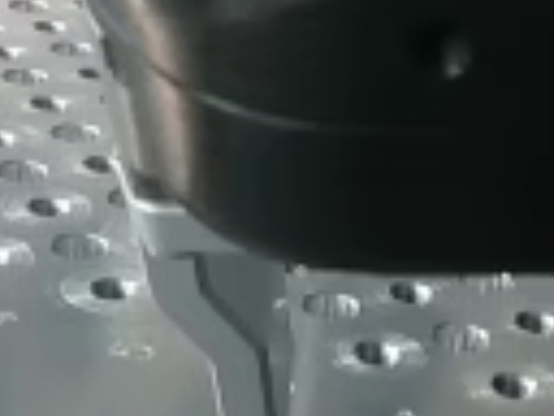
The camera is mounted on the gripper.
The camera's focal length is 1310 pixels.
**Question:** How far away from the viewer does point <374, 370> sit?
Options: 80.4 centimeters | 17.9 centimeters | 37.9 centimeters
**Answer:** 17.9 centimeters

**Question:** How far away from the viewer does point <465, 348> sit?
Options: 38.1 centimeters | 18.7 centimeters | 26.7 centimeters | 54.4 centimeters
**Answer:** 18.7 centimeters

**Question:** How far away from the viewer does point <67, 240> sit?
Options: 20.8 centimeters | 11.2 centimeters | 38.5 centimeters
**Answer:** 20.8 centimeters

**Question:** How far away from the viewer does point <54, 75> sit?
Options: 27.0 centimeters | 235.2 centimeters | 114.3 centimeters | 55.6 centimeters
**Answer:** 27.0 centimeters

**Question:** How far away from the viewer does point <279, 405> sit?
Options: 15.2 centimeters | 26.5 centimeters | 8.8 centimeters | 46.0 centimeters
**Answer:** 15.2 centimeters

